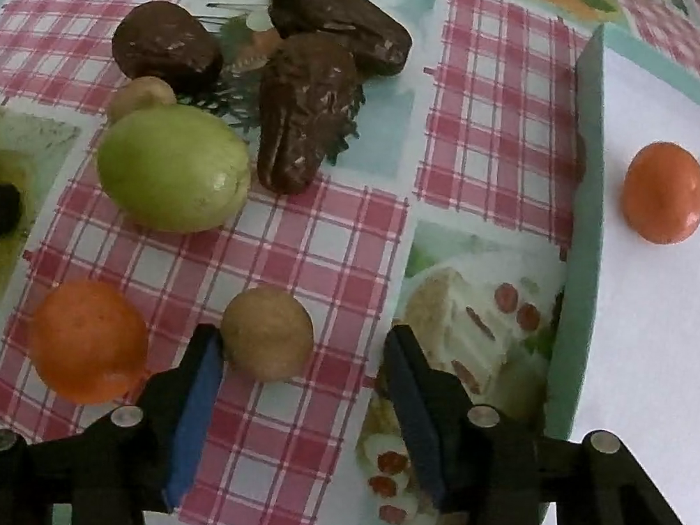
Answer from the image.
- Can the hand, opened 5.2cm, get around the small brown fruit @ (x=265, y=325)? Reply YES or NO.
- YES.
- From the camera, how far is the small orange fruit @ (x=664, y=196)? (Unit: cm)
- Approximately 11.1cm.
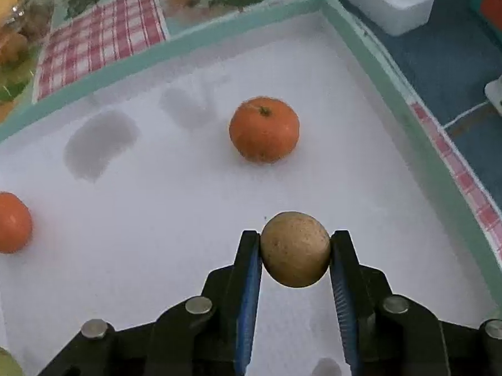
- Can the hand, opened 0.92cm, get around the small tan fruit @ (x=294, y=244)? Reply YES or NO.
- NO.
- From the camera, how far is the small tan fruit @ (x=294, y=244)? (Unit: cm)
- Approximately 10.7cm.
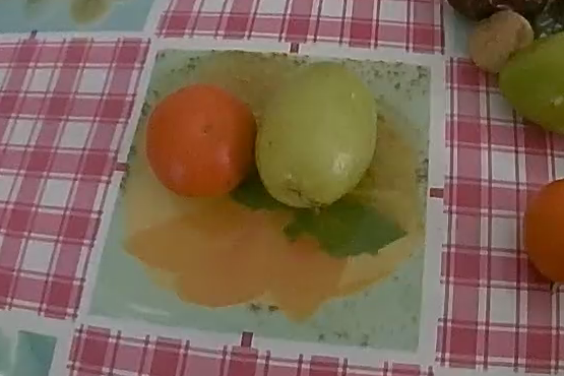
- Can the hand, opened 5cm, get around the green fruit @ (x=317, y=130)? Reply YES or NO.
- YES.
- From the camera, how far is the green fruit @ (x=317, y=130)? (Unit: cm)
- Approximately 19.5cm.
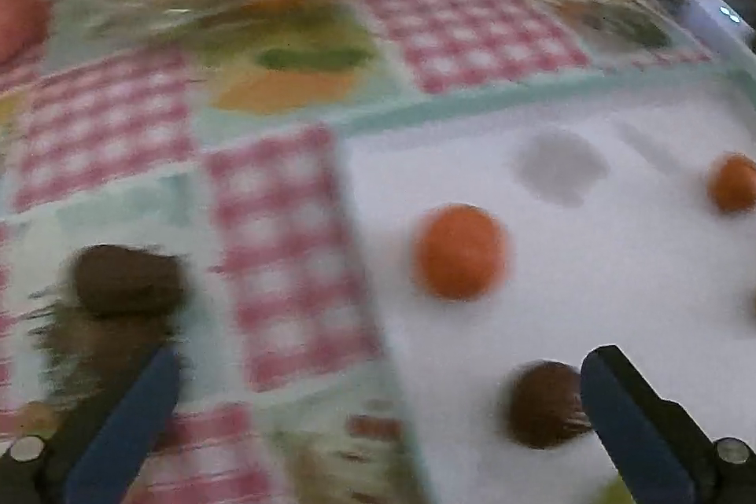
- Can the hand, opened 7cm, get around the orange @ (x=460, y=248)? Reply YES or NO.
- YES.
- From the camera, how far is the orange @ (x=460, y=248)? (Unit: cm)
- Approximately 18.2cm.
